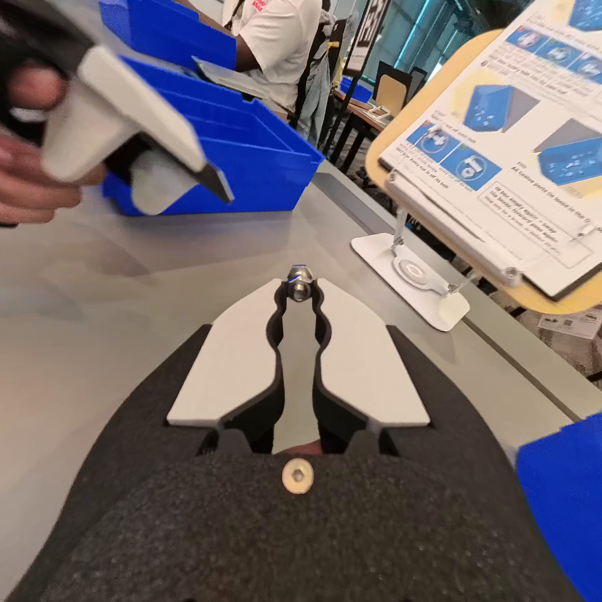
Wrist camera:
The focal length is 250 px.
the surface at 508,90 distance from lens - 31.5cm
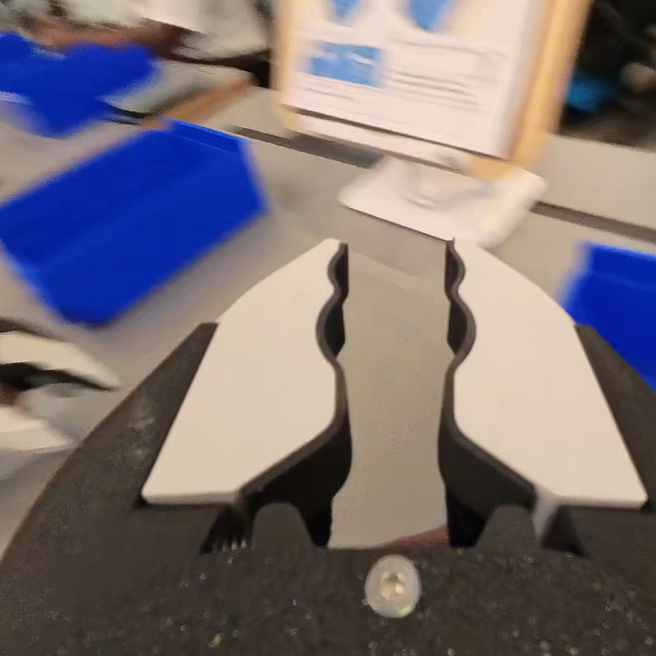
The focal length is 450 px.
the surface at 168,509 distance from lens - 6.8cm
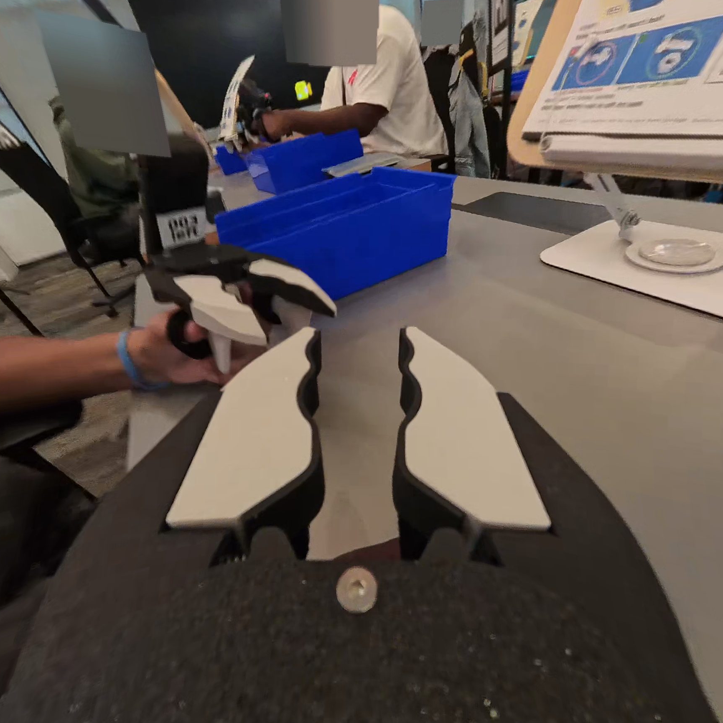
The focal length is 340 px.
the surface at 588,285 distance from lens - 36.3cm
